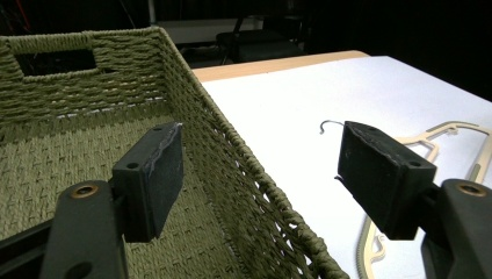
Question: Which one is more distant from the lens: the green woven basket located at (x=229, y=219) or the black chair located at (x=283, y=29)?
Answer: The black chair

